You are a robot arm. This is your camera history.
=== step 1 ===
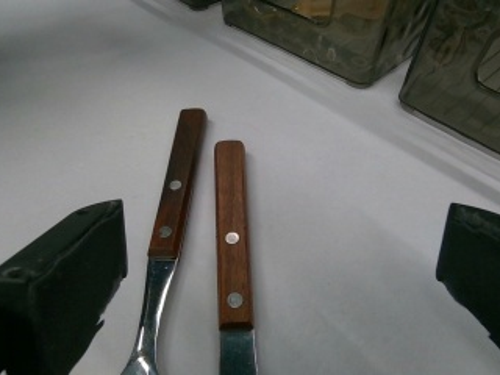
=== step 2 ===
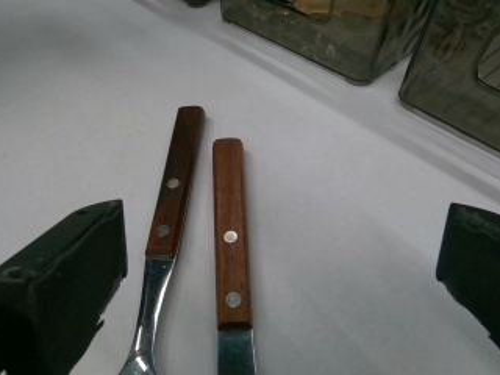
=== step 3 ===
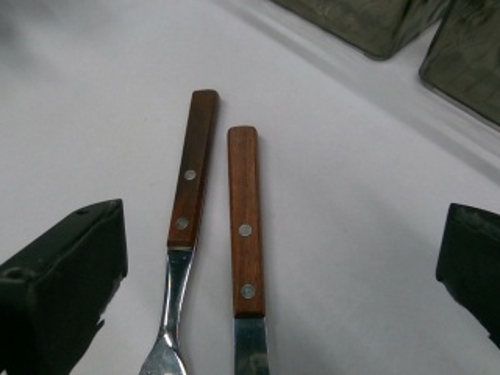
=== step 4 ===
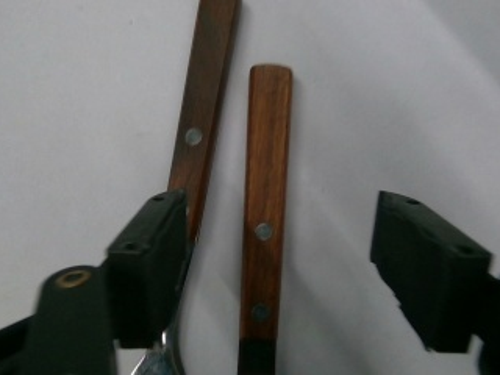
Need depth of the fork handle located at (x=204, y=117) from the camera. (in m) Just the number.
0.123
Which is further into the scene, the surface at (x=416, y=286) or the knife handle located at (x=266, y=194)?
knife handle located at (x=266, y=194)
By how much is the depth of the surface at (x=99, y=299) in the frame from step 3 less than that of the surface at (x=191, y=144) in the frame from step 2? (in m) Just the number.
0.106
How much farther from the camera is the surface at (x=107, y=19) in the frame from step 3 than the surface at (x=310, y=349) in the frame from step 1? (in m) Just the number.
0.142
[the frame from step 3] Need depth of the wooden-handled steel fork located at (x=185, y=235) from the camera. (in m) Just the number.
0.154
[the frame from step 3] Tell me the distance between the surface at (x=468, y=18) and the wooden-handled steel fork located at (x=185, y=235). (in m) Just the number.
0.167
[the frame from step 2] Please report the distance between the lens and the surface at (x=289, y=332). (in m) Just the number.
0.126
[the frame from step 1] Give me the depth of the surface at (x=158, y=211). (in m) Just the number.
0.156
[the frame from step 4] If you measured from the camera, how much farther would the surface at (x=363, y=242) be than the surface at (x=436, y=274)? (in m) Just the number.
0.056
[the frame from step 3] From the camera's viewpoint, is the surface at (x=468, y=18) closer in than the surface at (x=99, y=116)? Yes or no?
yes
